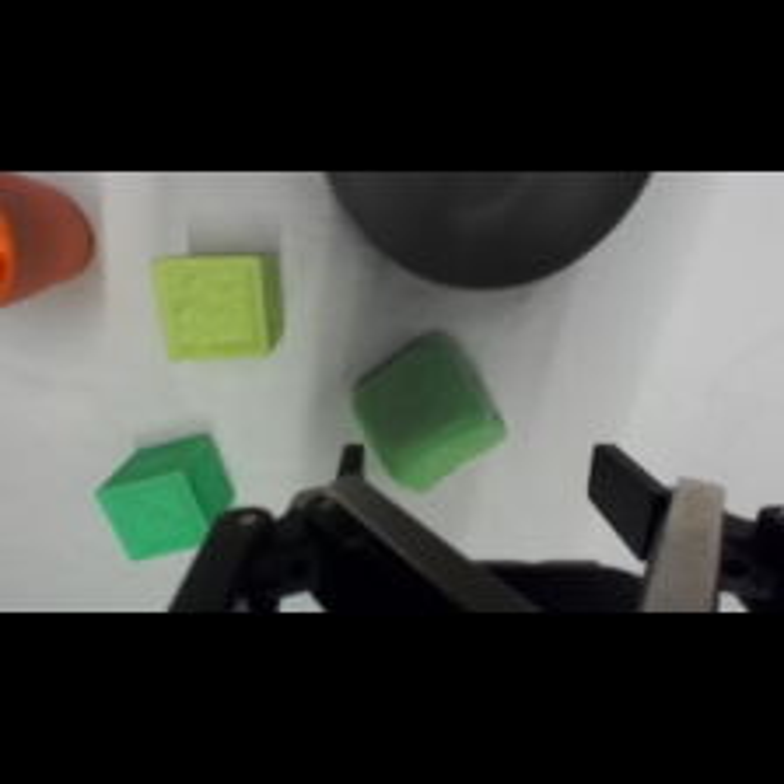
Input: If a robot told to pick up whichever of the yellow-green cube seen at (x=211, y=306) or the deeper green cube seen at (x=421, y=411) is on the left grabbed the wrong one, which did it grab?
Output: The deeper green cube
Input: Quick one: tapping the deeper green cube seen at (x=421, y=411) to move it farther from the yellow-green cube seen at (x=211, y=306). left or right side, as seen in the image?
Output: Left
